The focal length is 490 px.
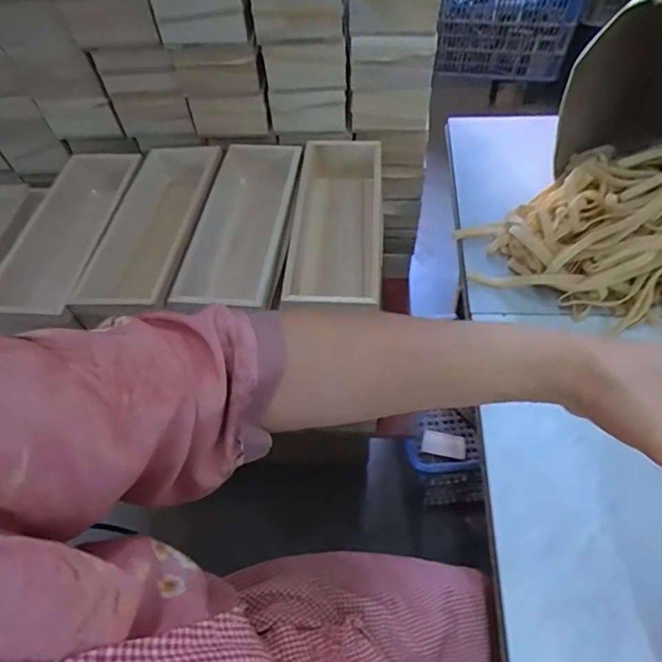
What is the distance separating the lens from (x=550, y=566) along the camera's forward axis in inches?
16.65

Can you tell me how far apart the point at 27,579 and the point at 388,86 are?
0.618m

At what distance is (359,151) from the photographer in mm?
655

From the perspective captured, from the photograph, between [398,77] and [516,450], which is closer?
[516,450]

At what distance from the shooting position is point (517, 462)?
1.546 feet

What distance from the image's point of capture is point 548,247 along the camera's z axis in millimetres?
559

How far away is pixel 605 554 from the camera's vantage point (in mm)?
424

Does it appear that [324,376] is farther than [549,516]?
No

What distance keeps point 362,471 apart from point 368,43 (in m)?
0.844

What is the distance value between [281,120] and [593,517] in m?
0.588

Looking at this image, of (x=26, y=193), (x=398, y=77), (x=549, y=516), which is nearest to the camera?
(x=549, y=516)

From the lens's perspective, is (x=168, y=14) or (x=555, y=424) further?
(x=168, y=14)

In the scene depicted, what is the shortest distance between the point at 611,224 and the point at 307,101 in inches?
15.71

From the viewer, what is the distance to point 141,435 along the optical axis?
23.0 cm

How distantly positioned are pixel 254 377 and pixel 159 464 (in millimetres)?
70

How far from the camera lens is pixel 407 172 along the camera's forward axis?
723 mm

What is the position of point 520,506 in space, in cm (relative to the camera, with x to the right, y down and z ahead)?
(17.6, 16.3, 45.1)

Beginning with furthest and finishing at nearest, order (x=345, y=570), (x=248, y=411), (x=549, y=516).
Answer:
(x=345, y=570) → (x=549, y=516) → (x=248, y=411)

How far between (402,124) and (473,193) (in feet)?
0.754

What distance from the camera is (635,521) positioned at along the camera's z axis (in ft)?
1.427

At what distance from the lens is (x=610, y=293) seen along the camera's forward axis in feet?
1.803

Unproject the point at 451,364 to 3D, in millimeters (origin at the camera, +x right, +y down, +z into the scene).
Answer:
(73, 20, 297)

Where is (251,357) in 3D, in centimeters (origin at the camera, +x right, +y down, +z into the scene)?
(-4.8, 1.6, 29.1)
